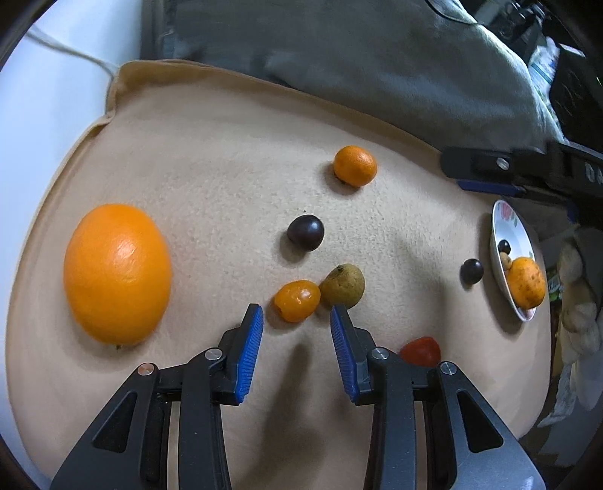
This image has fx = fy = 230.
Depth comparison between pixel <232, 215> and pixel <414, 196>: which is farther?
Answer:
pixel <414, 196>
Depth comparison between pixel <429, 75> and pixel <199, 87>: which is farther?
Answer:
pixel <199, 87>
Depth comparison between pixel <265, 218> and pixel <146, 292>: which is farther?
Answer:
pixel <265, 218>
